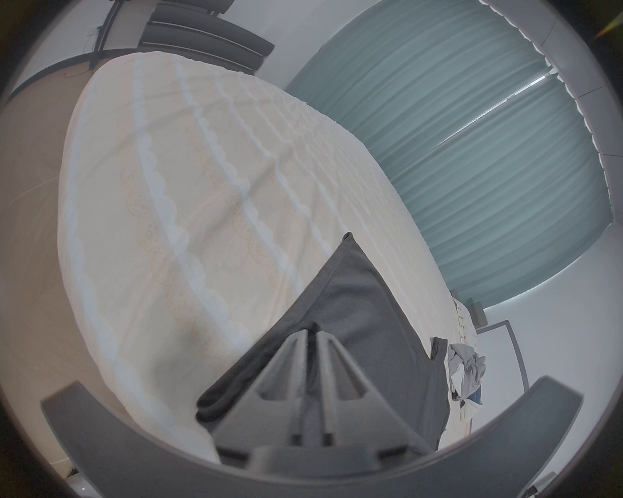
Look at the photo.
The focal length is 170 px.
From the camera, how far is the surface at [262, 309]? Measure in cm. Roughly is fine. Tell me briefly.
13 cm, roughly.
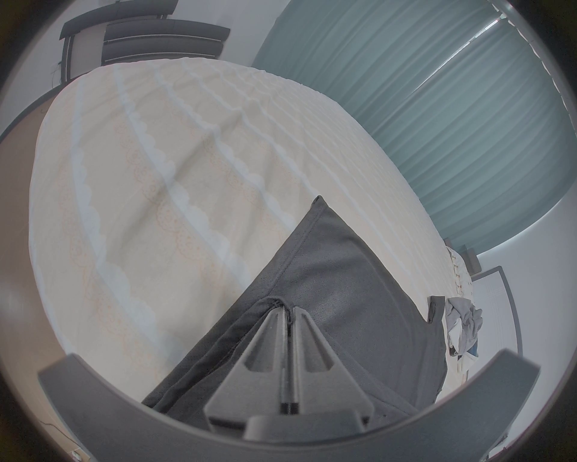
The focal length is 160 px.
From the camera, how far is the surface at [312, 305]? Measure in cm. Roughly is fine. Tell me briefly.
13 cm, roughly.
